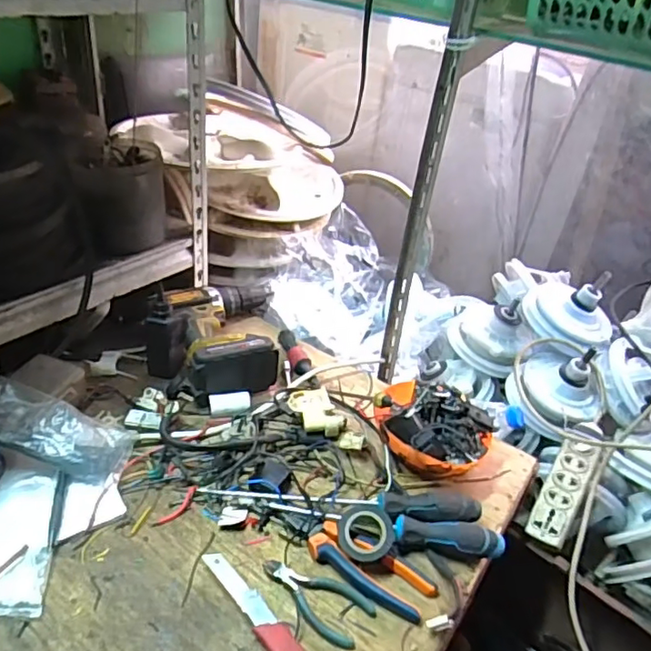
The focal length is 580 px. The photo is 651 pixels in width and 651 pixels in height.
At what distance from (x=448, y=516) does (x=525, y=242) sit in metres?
0.785

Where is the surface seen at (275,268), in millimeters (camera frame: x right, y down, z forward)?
(-94, -106, 1085)

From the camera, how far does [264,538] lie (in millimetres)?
619

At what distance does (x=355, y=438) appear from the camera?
0.720 metres

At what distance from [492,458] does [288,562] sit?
303 mm

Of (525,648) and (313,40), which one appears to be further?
(313,40)

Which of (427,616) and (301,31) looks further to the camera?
(301,31)

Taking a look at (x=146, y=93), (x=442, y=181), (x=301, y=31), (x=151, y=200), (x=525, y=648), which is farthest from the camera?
(x=301, y=31)

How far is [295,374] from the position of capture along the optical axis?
837 millimetres

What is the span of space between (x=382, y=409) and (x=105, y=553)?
35.3cm

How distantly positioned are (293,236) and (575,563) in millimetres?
689

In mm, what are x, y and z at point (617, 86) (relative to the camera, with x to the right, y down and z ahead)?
(544, -444, 1079)

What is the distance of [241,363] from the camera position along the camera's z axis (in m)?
0.769

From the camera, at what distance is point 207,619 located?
54.6cm

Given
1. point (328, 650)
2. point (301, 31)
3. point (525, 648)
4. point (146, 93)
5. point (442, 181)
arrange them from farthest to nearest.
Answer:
point (301, 31)
point (442, 181)
point (146, 93)
point (525, 648)
point (328, 650)

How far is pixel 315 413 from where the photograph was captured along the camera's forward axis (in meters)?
0.724

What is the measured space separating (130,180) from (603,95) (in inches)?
34.76

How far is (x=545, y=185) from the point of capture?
3.955 feet

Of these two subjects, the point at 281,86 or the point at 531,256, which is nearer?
the point at 531,256

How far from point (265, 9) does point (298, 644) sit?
1504mm

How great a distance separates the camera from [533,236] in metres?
1.242

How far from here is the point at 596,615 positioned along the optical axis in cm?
76.4

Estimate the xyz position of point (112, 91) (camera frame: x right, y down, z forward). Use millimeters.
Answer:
(-424, -466, 1154)
